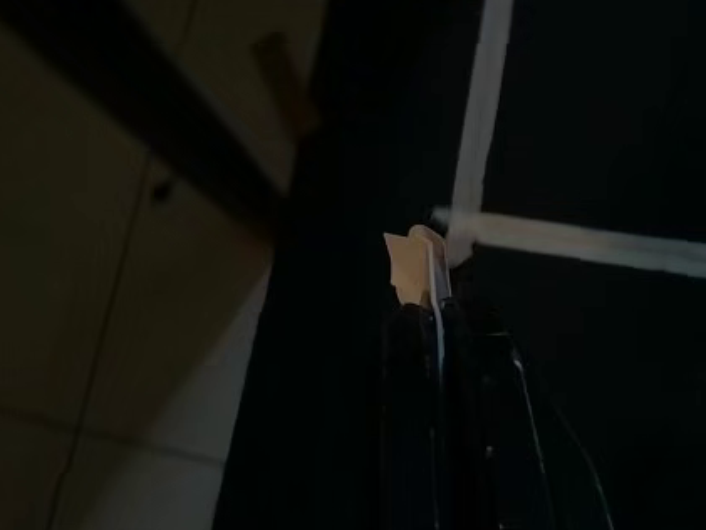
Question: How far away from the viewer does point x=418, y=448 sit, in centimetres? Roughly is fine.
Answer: approximately 7 cm

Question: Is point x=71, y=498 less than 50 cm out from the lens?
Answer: nope

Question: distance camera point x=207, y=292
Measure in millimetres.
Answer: approximately 792 mm

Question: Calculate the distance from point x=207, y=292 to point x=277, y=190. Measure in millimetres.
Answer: approximately 157 mm

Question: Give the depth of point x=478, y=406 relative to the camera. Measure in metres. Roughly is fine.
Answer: approximately 0.08 m

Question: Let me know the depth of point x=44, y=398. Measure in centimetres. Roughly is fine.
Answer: approximately 82 cm

